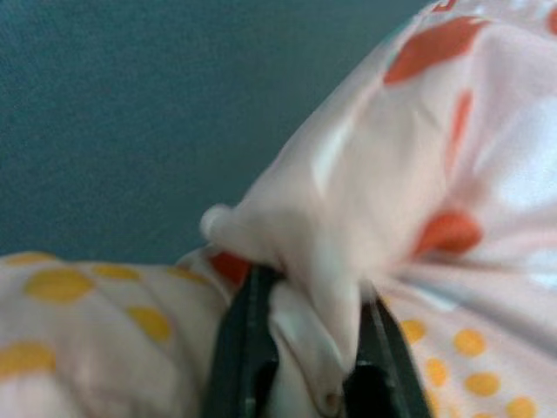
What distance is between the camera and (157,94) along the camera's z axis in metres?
0.258

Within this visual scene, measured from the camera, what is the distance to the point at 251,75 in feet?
0.973

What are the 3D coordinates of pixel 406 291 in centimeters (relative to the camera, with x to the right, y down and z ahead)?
(3.7, 2.5, 10.5)

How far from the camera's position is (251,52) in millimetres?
293

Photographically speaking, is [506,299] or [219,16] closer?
[506,299]

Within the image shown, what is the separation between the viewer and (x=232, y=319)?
73 millimetres

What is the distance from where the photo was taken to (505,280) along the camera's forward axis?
10.9cm

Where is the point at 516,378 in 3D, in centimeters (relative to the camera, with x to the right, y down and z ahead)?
(6.9, 5.0, 10.3)

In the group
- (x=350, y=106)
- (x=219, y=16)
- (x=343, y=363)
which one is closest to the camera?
(x=343, y=363)

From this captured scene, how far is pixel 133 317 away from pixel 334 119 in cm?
6.7

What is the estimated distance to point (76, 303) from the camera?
0.251 feet

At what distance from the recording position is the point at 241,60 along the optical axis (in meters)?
0.291

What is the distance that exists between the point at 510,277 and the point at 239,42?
0.842 ft

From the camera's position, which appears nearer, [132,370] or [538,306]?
[132,370]

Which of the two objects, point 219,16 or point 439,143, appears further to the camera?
point 219,16

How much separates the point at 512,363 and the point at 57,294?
12.4cm

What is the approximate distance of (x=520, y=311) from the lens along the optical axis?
0.353 ft

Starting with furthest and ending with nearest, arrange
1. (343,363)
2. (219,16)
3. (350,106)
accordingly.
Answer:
(219,16), (350,106), (343,363)

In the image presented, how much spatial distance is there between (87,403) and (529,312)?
120 millimetres

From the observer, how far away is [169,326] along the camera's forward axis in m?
0.083

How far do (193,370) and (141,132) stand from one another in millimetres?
220

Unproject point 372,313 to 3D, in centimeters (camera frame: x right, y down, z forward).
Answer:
(1.8, 2.1, 7.1)

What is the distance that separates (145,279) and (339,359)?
0.055m
